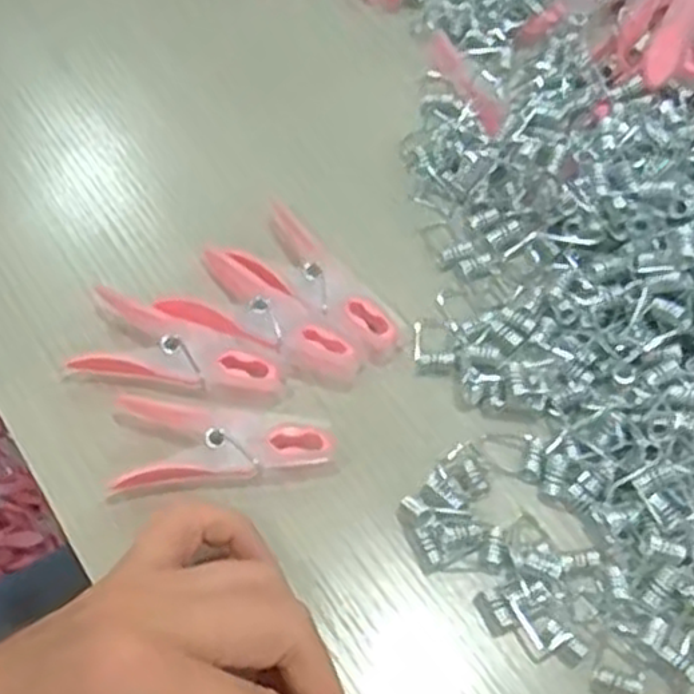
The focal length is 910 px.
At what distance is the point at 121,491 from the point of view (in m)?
0.310

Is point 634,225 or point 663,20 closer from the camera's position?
point 634,225

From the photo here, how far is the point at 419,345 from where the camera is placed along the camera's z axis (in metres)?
0.348

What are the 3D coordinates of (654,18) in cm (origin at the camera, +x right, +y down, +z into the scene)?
(13.7, -14.7, 42.4)

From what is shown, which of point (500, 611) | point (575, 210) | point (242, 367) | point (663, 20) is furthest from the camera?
point (663, 20)

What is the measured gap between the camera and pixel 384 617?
295 mm

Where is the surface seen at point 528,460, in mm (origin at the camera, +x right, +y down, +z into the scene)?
(63, 40, 321)

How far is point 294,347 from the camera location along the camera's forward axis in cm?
33.3

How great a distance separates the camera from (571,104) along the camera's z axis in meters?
0.401

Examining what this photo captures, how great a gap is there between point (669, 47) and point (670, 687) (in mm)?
270

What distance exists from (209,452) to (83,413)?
0.055 m

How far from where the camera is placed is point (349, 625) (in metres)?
0.292

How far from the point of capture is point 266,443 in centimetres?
31.5

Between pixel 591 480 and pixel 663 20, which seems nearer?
pixel 591 480

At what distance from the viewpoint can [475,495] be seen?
31.3cm

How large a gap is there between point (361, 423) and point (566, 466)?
7.3cm

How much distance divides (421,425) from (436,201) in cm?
10.1

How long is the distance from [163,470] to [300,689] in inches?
3.58

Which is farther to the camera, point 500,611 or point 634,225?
point 634,225

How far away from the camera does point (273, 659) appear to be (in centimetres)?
25.2

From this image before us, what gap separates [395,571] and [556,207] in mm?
162

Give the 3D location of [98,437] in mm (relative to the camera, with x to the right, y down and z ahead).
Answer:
(-91, 33, 326)

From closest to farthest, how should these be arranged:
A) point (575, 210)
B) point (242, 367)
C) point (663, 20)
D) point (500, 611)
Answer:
1. point (500, 611)
2. point (242, 367)
3. point (575, 210)
4. point (663, 20)
